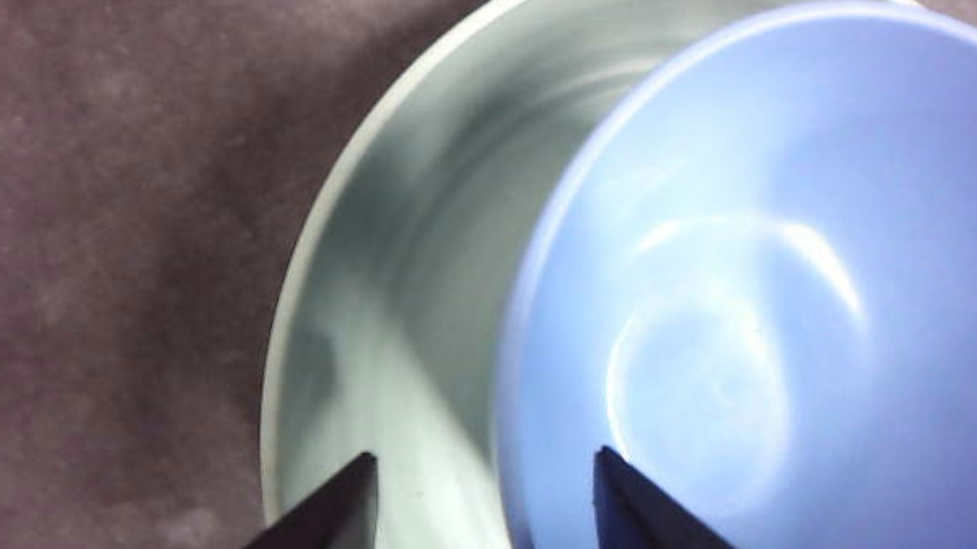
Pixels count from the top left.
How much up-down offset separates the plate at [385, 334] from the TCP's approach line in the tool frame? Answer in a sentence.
You need 1.1 centimeters up.

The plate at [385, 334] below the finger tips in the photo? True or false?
False.

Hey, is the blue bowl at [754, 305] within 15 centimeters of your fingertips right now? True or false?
true

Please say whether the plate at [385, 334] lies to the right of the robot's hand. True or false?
false

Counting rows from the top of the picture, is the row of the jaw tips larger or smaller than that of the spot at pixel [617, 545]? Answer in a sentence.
The row number is smaller for the jaw tips.

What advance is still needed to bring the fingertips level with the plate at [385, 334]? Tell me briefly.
3.2 centimeters.

